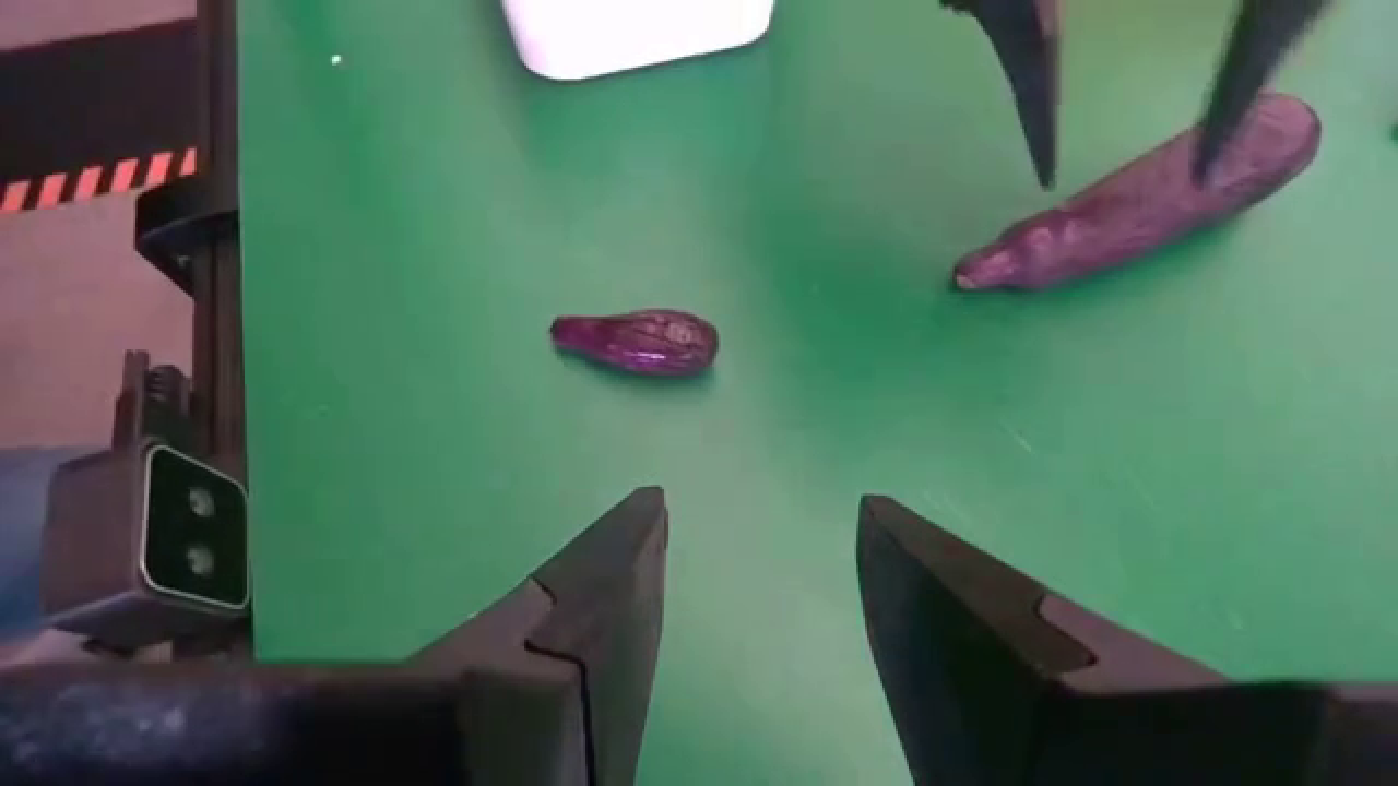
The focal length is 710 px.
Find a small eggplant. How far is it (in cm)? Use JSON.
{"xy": [636, 339], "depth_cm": 24.9}
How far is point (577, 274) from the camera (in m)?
0.279
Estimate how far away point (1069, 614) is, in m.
0.069
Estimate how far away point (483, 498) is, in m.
0.236
